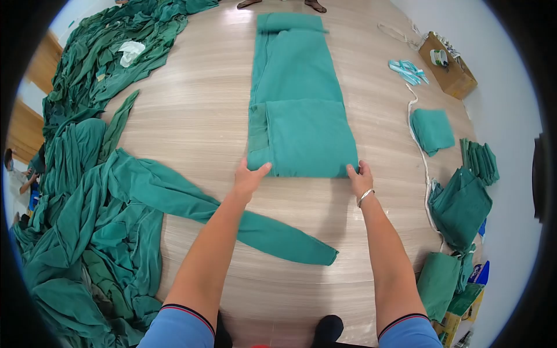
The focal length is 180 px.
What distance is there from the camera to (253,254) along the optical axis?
1.484ft

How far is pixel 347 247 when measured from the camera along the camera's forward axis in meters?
0.470

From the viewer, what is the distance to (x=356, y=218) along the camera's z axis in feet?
1.610

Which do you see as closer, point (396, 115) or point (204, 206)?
point (204, 206)

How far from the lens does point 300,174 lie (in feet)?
1.544

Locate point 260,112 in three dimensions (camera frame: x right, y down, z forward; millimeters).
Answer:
(-50, -197, 516)

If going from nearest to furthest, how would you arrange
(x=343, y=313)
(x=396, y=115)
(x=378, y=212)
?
(x=378, y=212), (x=343, y=313), (x=396, y=115)

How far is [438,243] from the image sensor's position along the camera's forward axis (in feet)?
1.449

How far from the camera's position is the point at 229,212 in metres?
0.309

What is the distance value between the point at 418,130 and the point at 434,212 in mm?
312

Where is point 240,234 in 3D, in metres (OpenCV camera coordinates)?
(-0.102, 0.160, 0.474)

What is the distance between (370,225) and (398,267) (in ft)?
0.416

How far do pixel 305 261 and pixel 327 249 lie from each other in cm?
7.4

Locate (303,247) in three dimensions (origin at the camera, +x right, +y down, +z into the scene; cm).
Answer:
(7.5, 19.3, 46.3)

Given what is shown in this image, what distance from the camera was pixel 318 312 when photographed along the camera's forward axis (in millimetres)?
423

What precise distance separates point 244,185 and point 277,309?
380 mm

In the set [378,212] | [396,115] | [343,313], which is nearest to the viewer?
[378,212]

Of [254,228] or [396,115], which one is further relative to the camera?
[396,115]

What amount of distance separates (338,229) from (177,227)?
0.487 meters

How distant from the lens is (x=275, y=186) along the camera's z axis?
1.667 feet

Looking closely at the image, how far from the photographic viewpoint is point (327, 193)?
501mm

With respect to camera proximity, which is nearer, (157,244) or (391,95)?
(157,244)

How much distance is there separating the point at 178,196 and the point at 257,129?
0.980 ft
